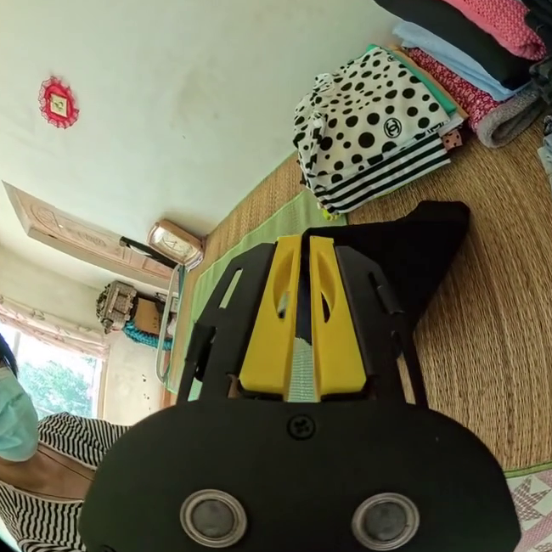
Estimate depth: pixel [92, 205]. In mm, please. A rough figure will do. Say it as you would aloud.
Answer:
one thousand two hundred two millimetres
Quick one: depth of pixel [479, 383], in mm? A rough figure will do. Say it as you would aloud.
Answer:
two hundred thirty-four millimetres
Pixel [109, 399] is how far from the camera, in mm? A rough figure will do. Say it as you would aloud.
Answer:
two thousand six hundred six millimetres
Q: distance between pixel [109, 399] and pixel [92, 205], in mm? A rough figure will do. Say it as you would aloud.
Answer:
two thousand seven hundred seventy-two millimetres
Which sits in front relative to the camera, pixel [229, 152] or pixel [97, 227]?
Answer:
pixel [229, 152]
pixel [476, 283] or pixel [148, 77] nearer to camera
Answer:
pixel [476, 283]
